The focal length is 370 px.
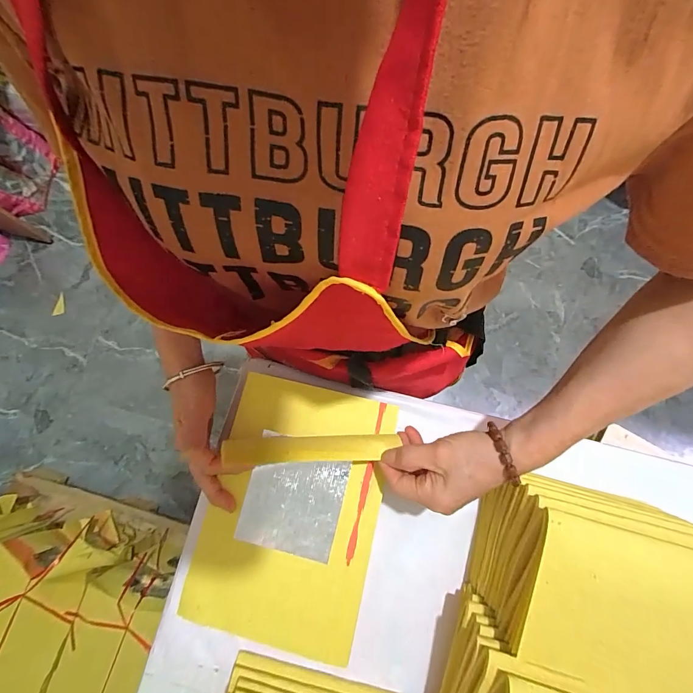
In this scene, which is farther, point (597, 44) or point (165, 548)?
point (165, 548)

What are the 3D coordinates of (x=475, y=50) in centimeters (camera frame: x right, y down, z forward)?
(4.0, -9.1, 11.5)

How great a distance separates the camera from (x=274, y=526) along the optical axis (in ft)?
1.135

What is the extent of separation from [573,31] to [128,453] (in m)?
1.517

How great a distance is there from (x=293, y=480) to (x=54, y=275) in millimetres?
1645

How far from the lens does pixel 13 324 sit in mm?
1443

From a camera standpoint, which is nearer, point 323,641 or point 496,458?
point 496,458

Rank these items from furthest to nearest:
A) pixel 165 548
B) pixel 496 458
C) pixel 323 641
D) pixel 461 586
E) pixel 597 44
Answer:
1. pixel 165 548
2. pixel 461 586
3. pixel 323 641
4. pixel 496 458
5. pixel 597 44

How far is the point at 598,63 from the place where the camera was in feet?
0.403

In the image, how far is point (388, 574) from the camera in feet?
1.268

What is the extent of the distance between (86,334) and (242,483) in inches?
55.26

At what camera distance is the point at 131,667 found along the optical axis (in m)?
0.760

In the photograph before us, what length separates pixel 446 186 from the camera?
0.139m

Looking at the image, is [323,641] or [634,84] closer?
[634,84]

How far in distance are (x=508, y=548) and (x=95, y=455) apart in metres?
1.391

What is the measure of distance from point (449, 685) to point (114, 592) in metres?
0.788

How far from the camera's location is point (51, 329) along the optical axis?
1434mm

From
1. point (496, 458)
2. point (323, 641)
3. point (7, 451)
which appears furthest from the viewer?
point (7, 451)

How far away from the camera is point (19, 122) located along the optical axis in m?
1.451

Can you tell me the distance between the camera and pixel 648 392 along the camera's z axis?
252 millimetres

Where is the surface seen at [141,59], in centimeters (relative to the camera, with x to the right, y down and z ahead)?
(-7.5, -10.5, 13.6)

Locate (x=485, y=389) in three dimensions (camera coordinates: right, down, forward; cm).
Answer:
(48.8, 15.1, 130.2)
